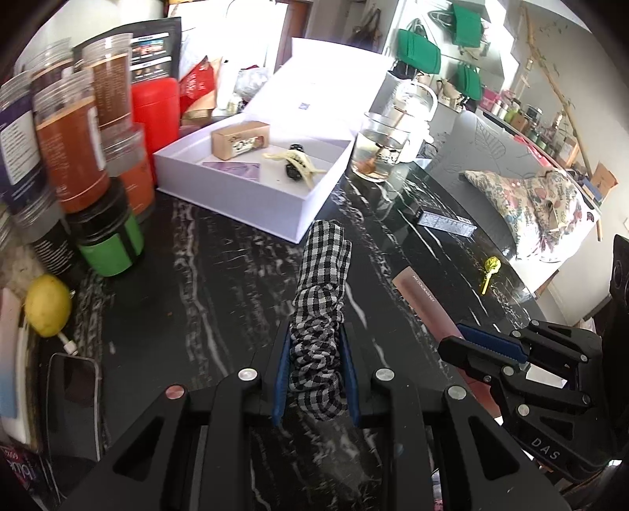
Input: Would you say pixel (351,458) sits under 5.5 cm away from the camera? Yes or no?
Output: no
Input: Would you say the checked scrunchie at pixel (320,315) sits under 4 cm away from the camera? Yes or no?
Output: no
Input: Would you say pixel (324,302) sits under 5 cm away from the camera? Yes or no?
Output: no
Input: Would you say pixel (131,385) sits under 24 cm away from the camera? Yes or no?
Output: yes
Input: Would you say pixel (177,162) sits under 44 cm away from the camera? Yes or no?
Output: yes
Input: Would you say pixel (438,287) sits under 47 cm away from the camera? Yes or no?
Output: yes
